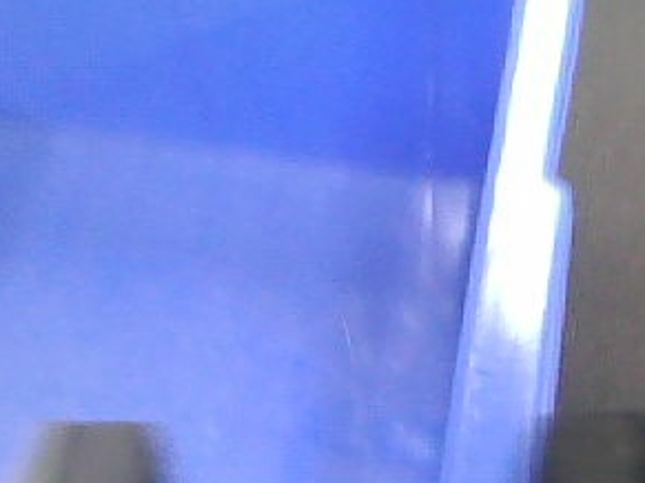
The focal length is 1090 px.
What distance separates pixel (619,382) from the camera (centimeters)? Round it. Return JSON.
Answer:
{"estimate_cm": 41}
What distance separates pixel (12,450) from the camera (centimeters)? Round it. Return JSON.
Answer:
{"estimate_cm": 40}
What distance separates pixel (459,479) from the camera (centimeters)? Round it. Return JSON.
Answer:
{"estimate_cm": 19}
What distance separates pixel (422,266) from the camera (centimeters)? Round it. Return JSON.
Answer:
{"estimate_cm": 43}
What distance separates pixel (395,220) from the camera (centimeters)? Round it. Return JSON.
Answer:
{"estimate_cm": 44}
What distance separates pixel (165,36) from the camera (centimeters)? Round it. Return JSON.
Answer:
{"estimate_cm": 41}
